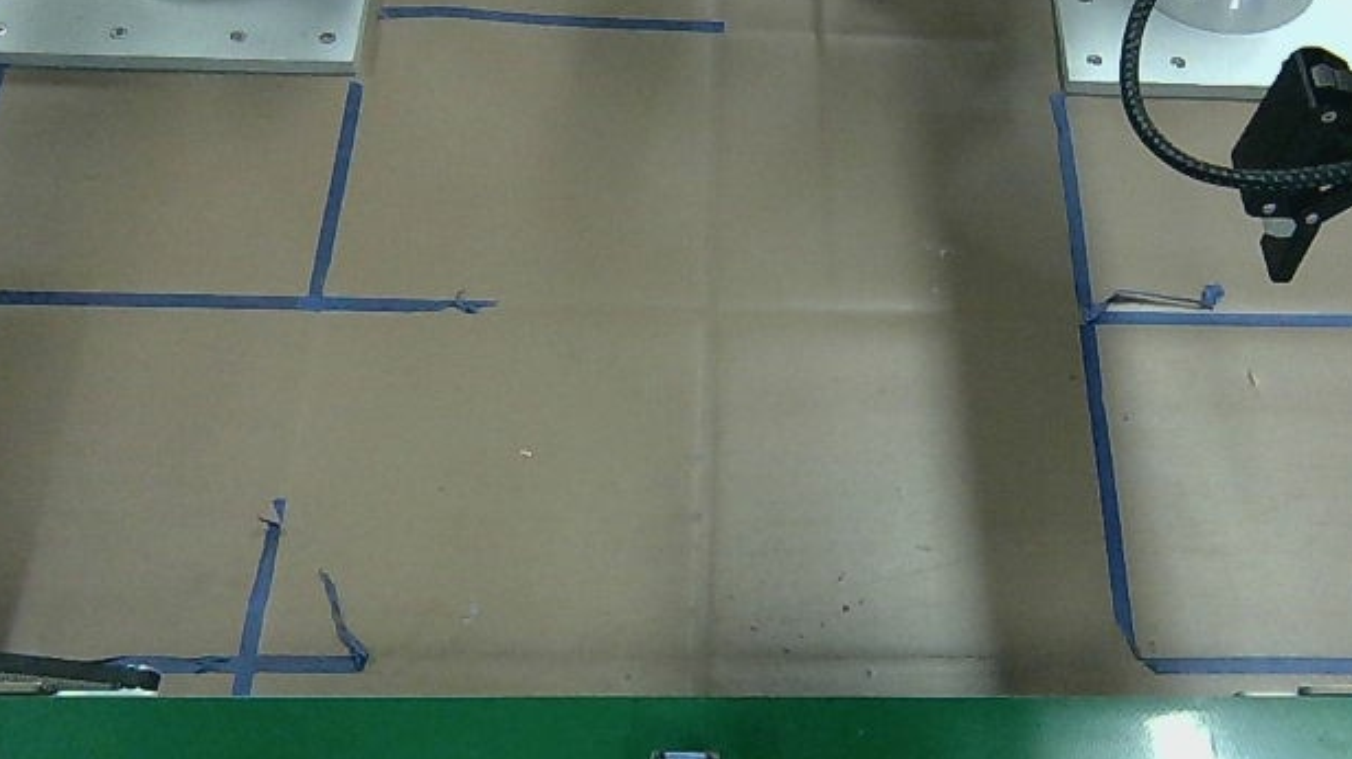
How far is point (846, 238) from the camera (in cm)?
100.6
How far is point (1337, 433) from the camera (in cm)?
94.9
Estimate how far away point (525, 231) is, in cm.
99.8
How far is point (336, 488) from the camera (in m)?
0.899
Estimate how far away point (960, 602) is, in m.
0.885
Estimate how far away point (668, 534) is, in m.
0.895
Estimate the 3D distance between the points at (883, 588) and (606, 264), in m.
0.287
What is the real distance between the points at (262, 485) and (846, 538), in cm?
34.5
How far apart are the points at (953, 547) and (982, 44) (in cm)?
39.9
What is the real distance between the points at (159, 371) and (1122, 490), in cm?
59.3
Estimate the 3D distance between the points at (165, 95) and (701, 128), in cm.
36.4
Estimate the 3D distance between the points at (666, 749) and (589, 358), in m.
0.291
